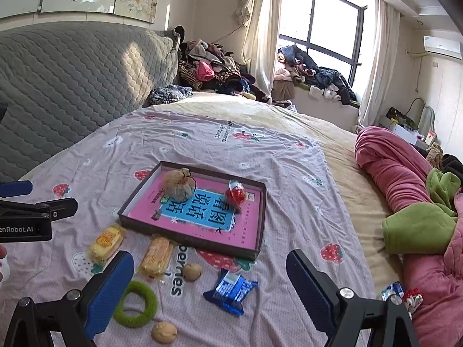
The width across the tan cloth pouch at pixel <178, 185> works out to nine centimetres.
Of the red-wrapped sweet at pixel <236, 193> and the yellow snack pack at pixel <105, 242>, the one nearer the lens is the yellow snack pack.
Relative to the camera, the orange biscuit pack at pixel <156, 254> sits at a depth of thirty-three centimetres.
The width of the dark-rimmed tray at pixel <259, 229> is thirty-two centimetres.
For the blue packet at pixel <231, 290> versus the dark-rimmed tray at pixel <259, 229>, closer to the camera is the blue packet.
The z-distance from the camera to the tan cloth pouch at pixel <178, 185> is forty-nine centimetres.
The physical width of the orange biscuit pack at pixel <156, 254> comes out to four centimetres.
